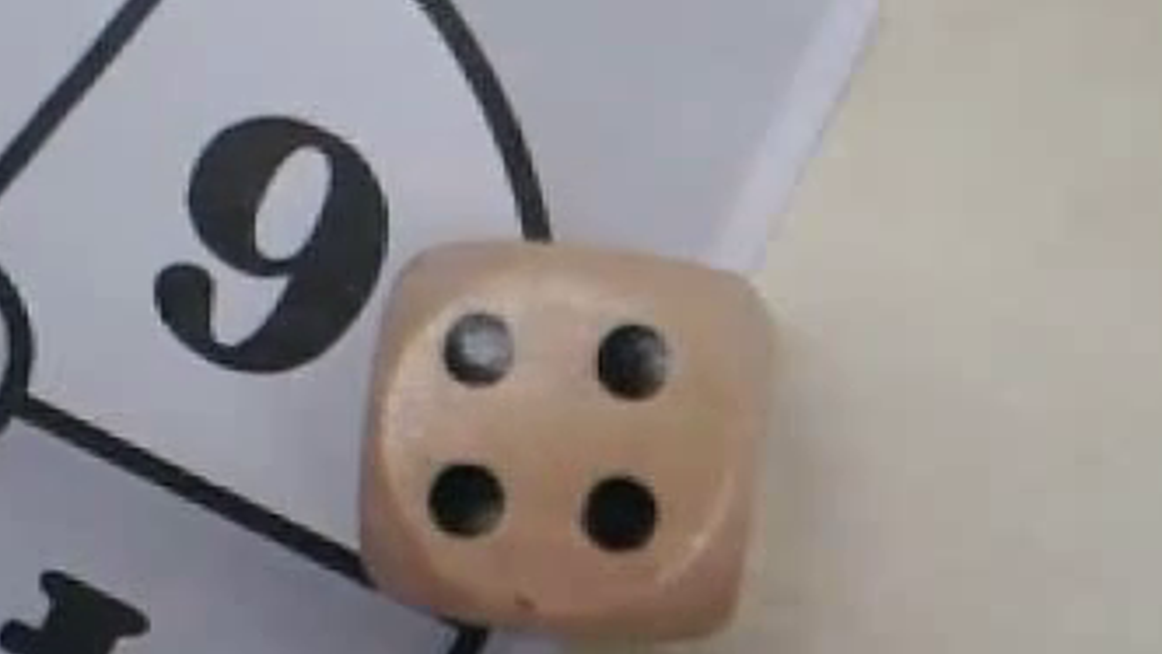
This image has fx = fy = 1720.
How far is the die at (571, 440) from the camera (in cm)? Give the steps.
Real size ≈ 2.9 cm
Opposite edges: (368, 414), (757, 464)
Apparent size = sqrt((757 - 368)^2 + (464 - 414)^2) = 392 px
Depth = focal length * real size / apparent size = 1720 * 2.9 / 392 = 12.7 cm
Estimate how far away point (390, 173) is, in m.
0.156
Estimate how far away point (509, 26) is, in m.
0.154
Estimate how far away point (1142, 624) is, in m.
0.153
